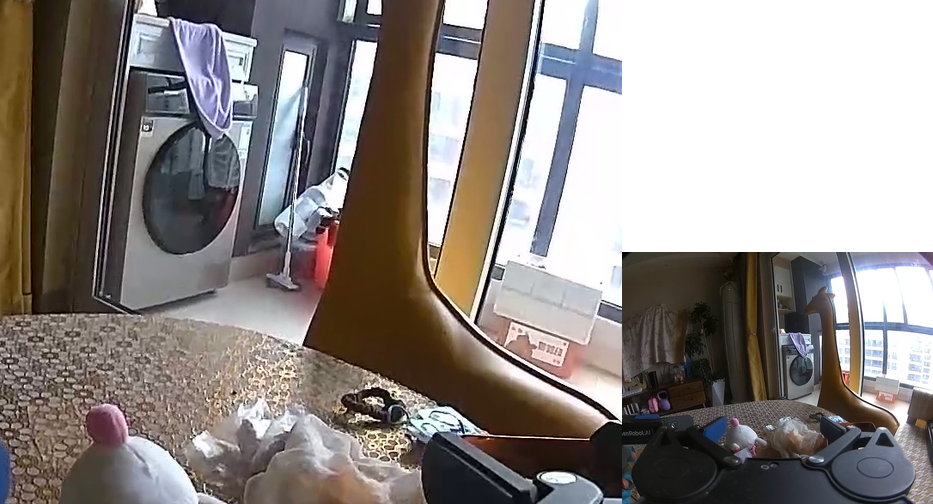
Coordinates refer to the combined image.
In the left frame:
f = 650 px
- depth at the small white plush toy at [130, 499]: 361 millimeters.
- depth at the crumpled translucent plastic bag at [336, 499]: 450 millimeters.
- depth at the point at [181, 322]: 820 millimeters.
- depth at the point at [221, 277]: 2404 millimeters.
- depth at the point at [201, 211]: 2220 millimeters.
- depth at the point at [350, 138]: 2991 millimeters.
